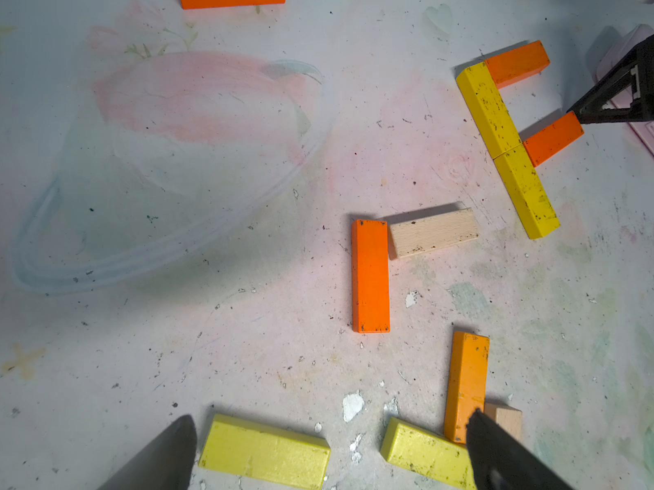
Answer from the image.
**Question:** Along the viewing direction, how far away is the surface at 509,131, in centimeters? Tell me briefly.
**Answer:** In this image, the depth of the surface at 509,131 is roughly 28.1 centimeters.

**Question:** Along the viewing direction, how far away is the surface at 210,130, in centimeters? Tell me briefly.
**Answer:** In this image, the depth of the surface at 210,130 is roughly 23.0 centimeters.

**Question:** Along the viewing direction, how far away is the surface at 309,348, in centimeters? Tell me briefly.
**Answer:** In this image, the depth of the surface at 309,348 is roughly 22.1 centimeters.

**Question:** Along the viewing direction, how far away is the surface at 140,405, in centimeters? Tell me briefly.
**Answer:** In this image, the depth of the surface at 140,405 is roughly 19.1 centimeters.

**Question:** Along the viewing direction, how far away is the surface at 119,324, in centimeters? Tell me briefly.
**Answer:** In this image, the depth of the surface at 119,324 is roughly 19.5 centimeters.

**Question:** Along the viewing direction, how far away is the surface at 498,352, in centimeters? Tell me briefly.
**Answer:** In this image, the depth of the surface at 498,352 is roughly 25.8 centimeters.

